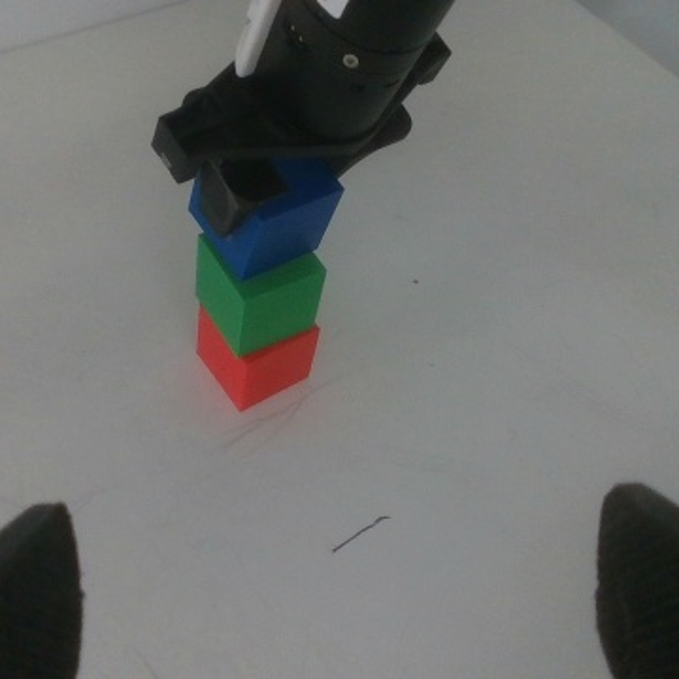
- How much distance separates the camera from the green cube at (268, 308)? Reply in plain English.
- Roughly 44.7 centimeters.
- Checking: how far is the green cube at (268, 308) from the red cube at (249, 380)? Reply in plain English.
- That's roughly 6.2 centimeters.
